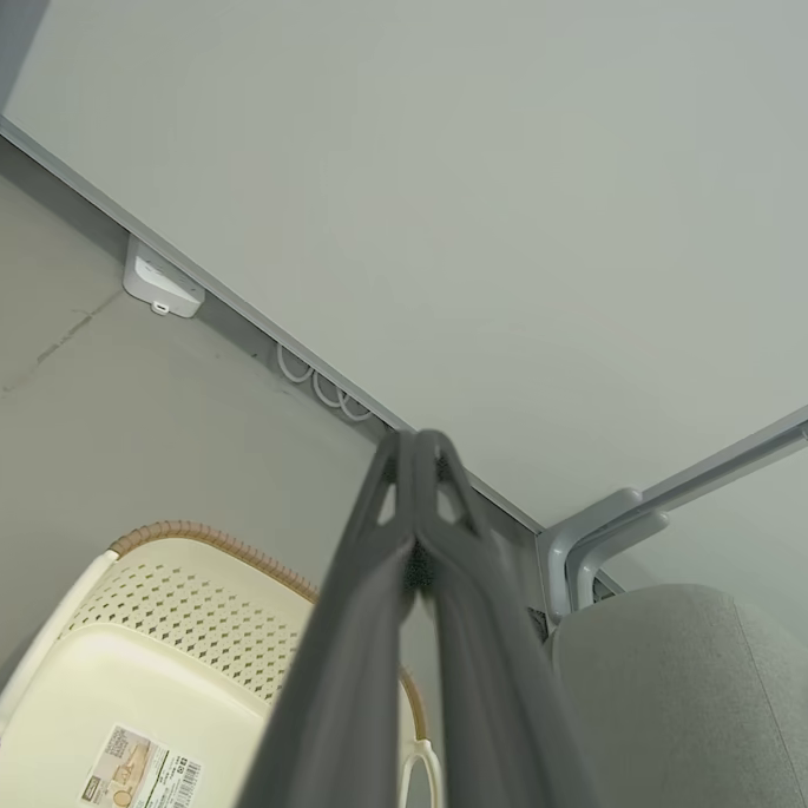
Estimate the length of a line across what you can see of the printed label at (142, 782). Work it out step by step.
Actual size ≈ 7.9 cm
Edges: (96, 761), (190, 805)
Apparent size = √((190 − 96)² + (805 − 761)²) = 104 px
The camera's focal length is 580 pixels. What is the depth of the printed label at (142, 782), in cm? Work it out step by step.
Distance = focal length × actual size ÷ apparent size = 580 × 7.9 ÷ 104 = 44.1 cm
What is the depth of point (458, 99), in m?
0.558
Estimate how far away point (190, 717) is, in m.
0.474
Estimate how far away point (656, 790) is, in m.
0.517
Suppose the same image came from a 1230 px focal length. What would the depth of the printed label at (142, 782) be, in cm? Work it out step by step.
Distance = focal length × actual size ÷ apparent size = 1230 × 7.9 ÷ 104 = 93.4 cm
